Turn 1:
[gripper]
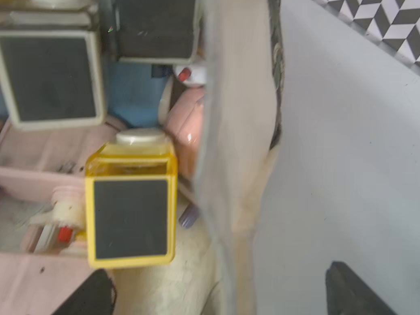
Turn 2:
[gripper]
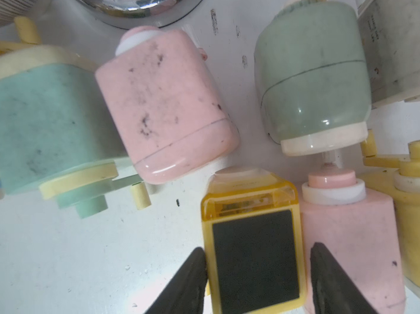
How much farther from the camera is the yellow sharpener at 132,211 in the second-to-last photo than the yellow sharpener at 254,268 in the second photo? 5.4 cm
